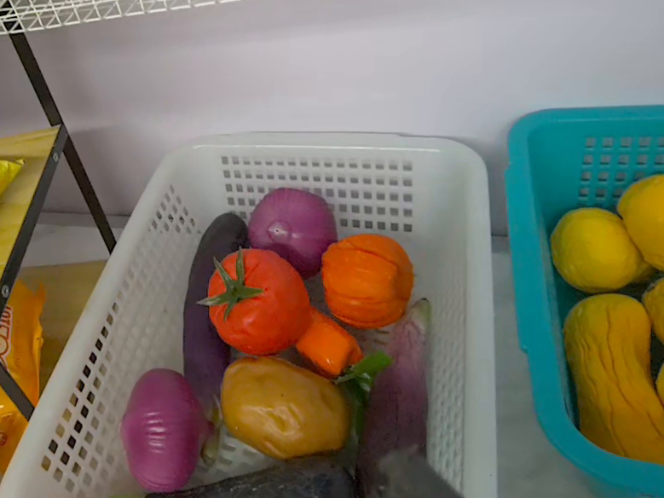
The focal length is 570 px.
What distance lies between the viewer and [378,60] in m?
0.477

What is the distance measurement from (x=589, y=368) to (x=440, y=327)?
85 mm

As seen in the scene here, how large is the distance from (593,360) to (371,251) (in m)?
0.142

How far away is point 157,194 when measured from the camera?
0.486 m

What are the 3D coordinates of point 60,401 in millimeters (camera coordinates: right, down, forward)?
(-181, 99, 368)

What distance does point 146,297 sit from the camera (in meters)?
0.463

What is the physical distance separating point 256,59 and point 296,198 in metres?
0.116

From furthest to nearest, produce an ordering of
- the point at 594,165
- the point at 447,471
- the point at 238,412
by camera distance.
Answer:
the point at 594,165, the point at 238,412, the point at 447,471

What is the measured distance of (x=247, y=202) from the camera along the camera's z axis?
1.802ft

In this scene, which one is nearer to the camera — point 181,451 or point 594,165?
point 181,451

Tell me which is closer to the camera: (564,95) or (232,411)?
(232,411)

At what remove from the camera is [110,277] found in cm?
42.9

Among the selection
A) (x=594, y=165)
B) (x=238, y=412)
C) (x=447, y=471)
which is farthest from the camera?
(x=594, y=165)

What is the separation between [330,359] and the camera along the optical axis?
45.0 centimetres

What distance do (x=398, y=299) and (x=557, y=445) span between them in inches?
5.87

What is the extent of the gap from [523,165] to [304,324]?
0.187 metres

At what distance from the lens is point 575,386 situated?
446 millimetres

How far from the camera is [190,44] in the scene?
47.8cm

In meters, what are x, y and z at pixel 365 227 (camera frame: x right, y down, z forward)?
(0.024, -0.019, 0.541)

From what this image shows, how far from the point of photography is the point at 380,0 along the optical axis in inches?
17.32

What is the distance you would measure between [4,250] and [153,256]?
14.0 cm

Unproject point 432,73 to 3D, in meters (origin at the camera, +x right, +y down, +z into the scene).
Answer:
(0.074, -0.130, 0.483)

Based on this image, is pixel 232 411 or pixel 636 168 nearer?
pixel 232 411
